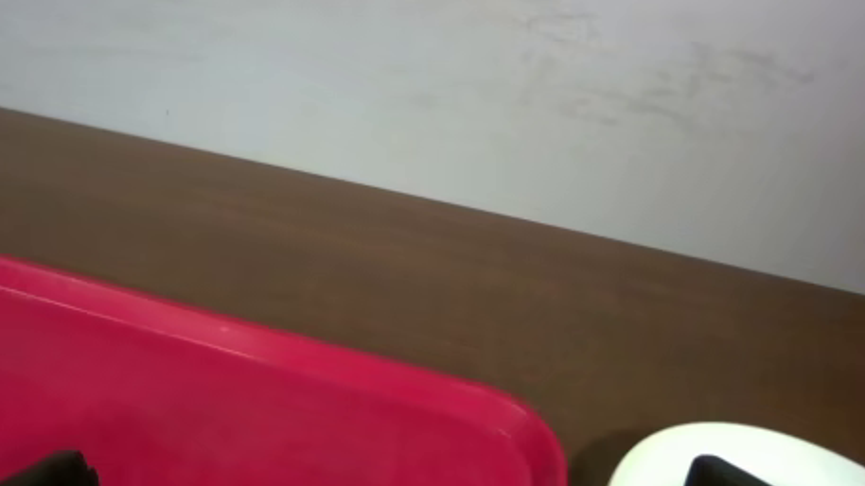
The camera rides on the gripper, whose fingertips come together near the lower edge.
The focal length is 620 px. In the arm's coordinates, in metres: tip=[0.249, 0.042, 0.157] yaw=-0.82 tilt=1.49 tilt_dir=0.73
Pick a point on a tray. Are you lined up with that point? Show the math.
Tray: at (258, 451)
Where the gripper would land if lowered straight down: below the image
Gap right in the image ≈ -0.039 m
Gap up in the image ≈ 0.157 m
Image right, in the arm's axes = (cos(yaw), sin(yaw)) = (cos(-0.82), sin(-0.82)) = (0.682, -0.731)
Image up, in the arm's axes = (-sin(yaw), cos(yaw)) = (0.731, 0.682)
Move = gap right × image right + gap up × image up = -0.039 × (0.682, -0.731) + 0.157 × (0.731, 0.682) = (0.088, 0.136) m
New position = tip + move = (0.249, 0.042) + (0.088, 0.136) = (0.337, 0.178) m
Distance to move = √(0.088² + 0.136²) = 0.162 m
Lined up (within 0.02 m)? 0.162 ≥ 0.02, so no
